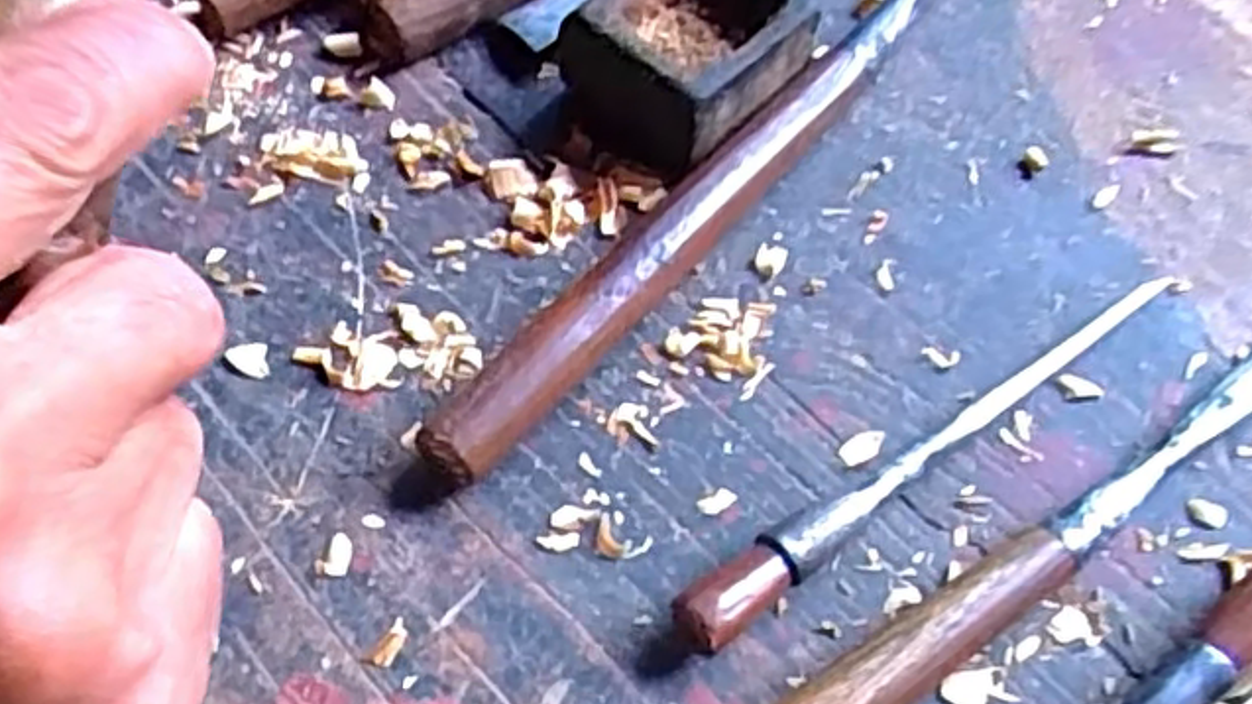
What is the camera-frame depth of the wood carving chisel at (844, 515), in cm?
26.2
